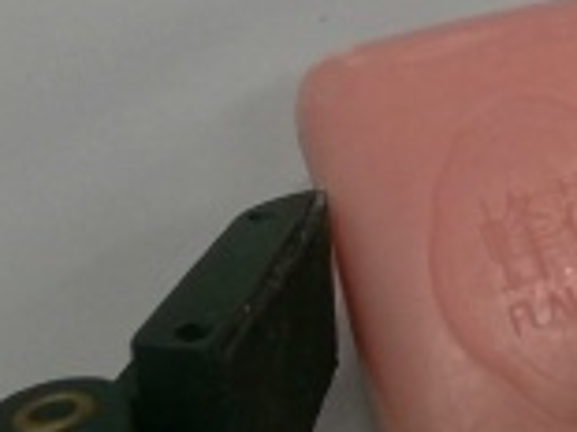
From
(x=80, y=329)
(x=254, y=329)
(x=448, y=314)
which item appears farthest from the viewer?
(x=80, y=329)

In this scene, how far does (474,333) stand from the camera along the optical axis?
0.092m

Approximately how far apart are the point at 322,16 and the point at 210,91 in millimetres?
24

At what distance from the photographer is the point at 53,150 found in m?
0.143

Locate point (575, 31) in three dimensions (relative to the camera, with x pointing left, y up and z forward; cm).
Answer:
(-3.9, 2.6, 10.6)

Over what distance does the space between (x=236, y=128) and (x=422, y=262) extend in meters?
0.052

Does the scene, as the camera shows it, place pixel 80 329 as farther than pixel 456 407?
Yes

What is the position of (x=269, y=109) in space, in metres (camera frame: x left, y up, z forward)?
(0.002, 0.018, 0.140)

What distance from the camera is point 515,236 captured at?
0.095m

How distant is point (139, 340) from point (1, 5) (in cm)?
10.5

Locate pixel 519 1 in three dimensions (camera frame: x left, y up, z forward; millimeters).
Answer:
(-42, 39, 141)

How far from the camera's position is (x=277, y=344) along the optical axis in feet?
0.258

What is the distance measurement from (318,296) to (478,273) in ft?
0.064

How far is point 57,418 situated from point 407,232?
0.045 meters

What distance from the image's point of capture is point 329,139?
0.103 meters

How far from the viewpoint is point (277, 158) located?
5.35 inches

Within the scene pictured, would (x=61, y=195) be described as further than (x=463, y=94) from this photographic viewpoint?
Yes

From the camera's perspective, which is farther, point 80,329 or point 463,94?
point 80,329

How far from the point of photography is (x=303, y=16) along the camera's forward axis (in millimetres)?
147

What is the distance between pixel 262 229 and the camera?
8.8 centimetres

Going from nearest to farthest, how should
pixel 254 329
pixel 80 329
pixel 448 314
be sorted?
pixel 254 329 → pixel 448 314 → pixel 80 329

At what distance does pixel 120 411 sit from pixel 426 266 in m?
0.041

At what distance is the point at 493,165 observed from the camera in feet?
0.327
